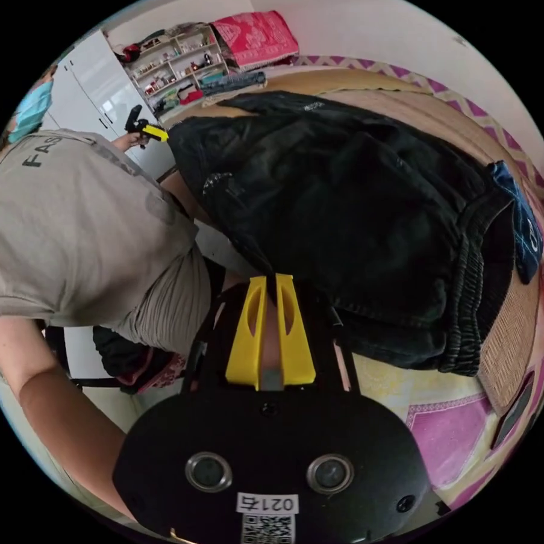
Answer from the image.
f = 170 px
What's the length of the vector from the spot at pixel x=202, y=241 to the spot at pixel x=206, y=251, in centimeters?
11.9 cm.

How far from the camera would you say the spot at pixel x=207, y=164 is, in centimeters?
38.6 cm.

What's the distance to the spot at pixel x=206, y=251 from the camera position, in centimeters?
155.0 cm.

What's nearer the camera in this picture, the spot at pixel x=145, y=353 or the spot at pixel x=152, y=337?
The spot at pixel x=152, y=337.

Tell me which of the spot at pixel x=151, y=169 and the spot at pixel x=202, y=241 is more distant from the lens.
The spot at pixel x=151, y=169.

